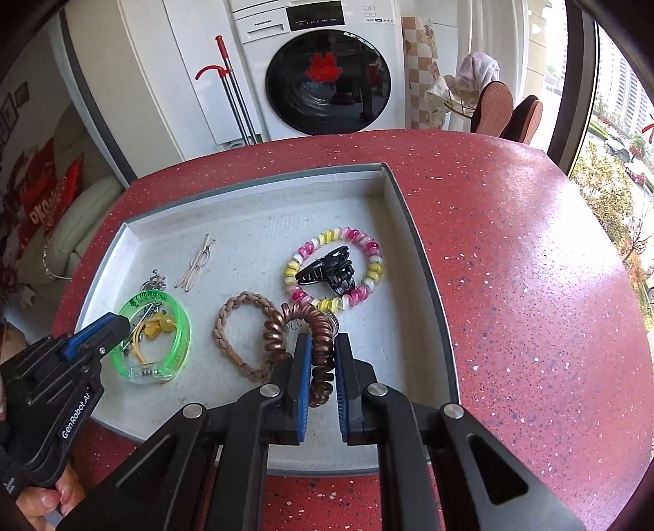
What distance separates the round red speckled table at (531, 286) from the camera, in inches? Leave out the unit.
5.8

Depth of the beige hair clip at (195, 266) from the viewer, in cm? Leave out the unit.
20.1

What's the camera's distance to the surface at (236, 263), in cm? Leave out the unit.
19.7

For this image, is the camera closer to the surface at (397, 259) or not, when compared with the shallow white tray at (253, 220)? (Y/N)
Y

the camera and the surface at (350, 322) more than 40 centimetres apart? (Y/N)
N

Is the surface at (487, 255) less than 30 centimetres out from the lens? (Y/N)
Y

